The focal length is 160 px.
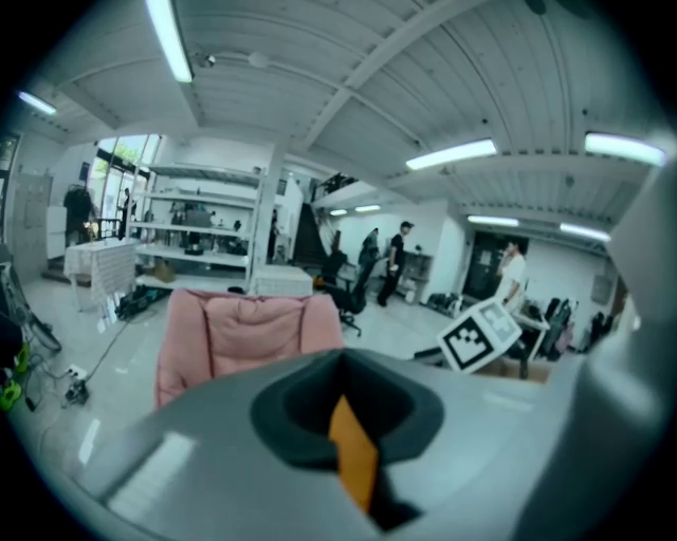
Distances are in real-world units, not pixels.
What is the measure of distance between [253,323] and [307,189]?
6087mm

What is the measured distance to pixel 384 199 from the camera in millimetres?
4377

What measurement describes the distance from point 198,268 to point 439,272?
5121 millimetres

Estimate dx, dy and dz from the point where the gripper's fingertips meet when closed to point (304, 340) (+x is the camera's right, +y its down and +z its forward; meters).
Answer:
(-0.152, 0.223, 0.485)

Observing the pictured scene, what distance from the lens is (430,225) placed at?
352.7 cm

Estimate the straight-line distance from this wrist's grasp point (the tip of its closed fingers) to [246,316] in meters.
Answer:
0.543

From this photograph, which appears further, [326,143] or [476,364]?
[326,143]

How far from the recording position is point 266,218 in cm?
233.5

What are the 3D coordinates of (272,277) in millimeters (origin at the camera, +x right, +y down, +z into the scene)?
(-680, 61, 1520)

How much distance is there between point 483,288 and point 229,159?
8179mm

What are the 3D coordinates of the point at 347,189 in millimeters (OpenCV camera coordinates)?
(211, -2438, 4425)

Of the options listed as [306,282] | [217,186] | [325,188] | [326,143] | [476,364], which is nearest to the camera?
[476,364]

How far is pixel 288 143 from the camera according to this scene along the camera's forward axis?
2179 millimetres

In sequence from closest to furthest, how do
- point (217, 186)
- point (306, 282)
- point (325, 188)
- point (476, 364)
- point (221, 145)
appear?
1. point (476, 364)
2. point (306, 282)
3. point (221, 145)
4. point (217, 186)
5. point (325, 188)

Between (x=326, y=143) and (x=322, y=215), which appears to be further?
(x=322, y=215)

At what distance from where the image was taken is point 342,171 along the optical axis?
2817 millimetres

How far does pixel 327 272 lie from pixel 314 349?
1.878 metres

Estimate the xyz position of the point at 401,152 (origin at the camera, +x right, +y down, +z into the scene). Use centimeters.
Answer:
(101.6, -198.3, 219.6)

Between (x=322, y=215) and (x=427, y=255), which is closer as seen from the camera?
(x=427, y=255)

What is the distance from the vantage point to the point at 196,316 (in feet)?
1.376

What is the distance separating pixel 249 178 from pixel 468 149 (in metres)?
2.745

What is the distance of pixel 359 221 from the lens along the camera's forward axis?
531.5cm

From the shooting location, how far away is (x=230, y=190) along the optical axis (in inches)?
146.14

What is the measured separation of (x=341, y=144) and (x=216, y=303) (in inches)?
118.31

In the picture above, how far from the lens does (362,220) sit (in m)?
5.210

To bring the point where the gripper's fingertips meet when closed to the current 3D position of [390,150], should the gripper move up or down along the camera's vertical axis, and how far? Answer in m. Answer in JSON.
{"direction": "up", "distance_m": 2.074}

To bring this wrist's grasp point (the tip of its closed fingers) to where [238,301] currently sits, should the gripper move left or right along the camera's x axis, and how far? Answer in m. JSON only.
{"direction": "left", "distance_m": 0.384}
